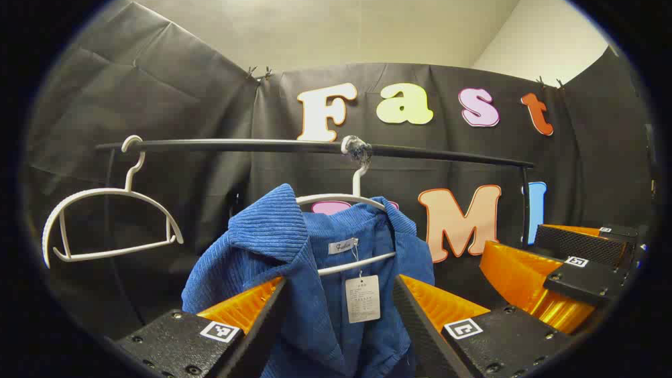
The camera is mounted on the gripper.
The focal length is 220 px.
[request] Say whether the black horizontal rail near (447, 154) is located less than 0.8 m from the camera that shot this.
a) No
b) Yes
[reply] b) Yes
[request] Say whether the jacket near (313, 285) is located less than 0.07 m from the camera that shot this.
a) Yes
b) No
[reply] b) No
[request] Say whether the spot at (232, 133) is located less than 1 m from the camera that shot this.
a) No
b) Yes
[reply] b) Yes
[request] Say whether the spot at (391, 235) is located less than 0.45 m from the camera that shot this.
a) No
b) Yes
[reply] b) Yes
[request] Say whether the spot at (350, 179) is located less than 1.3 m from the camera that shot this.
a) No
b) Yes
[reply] b) Yes
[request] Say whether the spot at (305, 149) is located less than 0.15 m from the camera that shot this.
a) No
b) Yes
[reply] a) No
